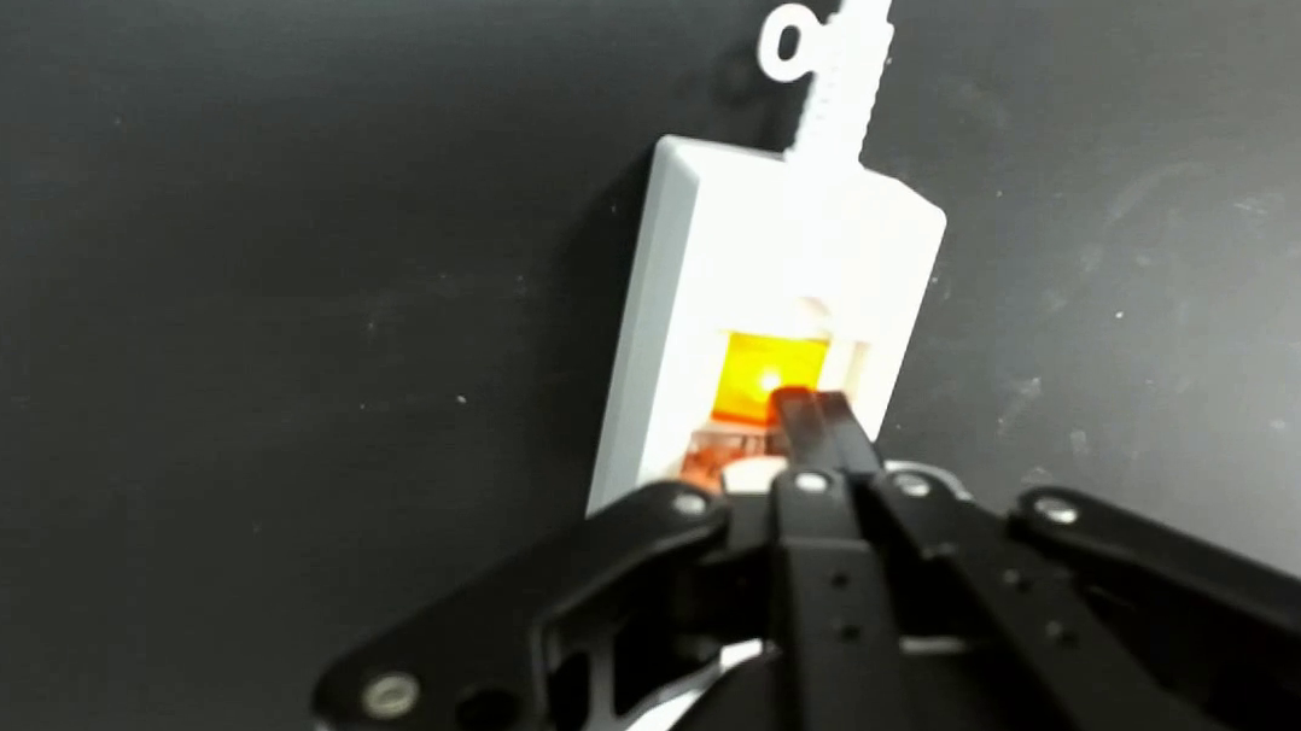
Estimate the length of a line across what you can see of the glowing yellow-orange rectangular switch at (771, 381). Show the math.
Real size ≈ 1.9 cm
Edge pixels: (719, 374), (813, 387)
Apparent size = √((813 − 719)² + (387 − 374)²) = 95 px
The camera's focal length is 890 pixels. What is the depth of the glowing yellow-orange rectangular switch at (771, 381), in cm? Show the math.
Distance = focal length × real size / apparent size = 890 × 1.9 / 95 = 17.8 cm
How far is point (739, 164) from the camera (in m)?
0.172
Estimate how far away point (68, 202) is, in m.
0.169
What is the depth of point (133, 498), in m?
0.196
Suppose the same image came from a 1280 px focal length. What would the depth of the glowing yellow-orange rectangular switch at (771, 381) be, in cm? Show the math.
Distance = focal length × real size / apparent size = 1280 × 1.9 / 95 = 25.6 cm
